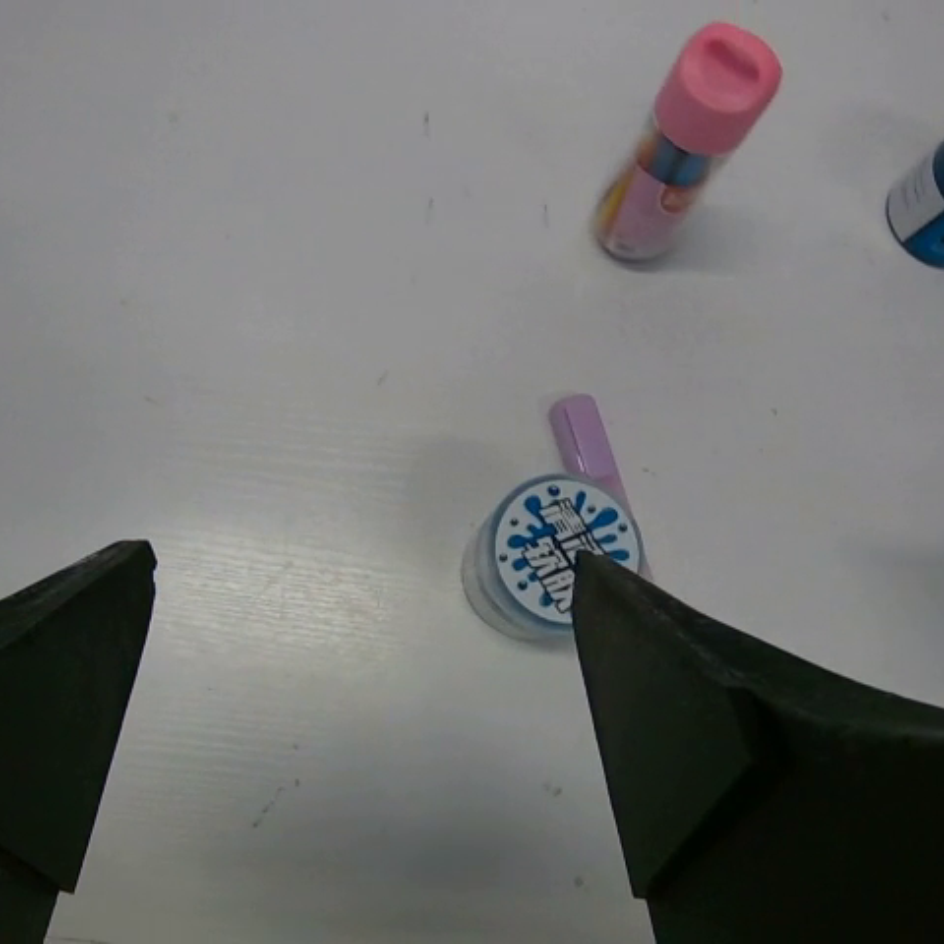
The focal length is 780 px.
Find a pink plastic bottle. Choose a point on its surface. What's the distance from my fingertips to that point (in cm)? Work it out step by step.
Where the fingertips would meet: at (357, 565), depth ≈ 14.9 cm
Pink plastic bottle: at (724, 79), depth ≈ 30.3 cm
Forward = object depth - fingertip depth = 30.3 - 14.9 = 15.4 cm
Right of the fingertips ≈ 13.9 cm
Down from the fingertips ≈ -17.5 cm
Distance = sqrt(forward^2 + right^2 + down^2) = sqrt(15.4^2 + 13.9^2 + (-17.5)^2) = 27.1 cm
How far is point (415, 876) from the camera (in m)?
0.34
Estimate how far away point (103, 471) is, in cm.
37.7
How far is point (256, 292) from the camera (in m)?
0.41
